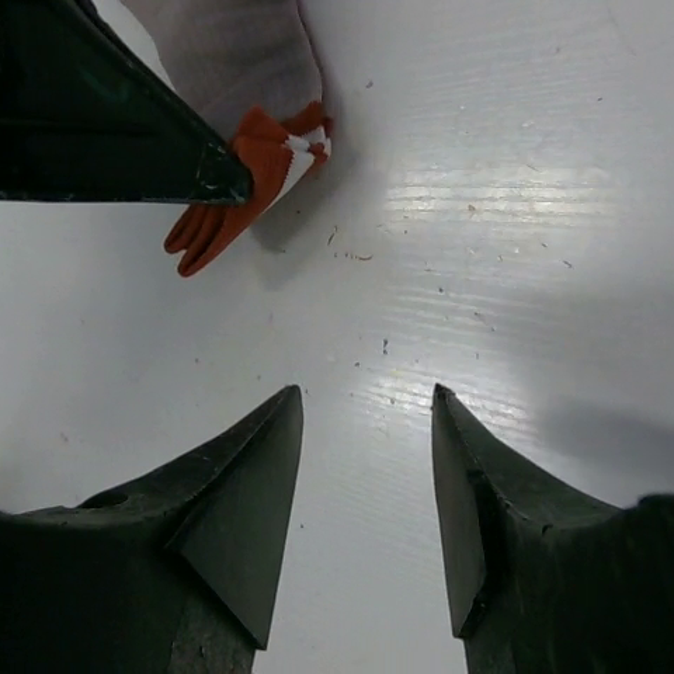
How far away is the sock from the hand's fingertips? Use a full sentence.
The distance from the fingertips to the sock is 18.4 centimetres.

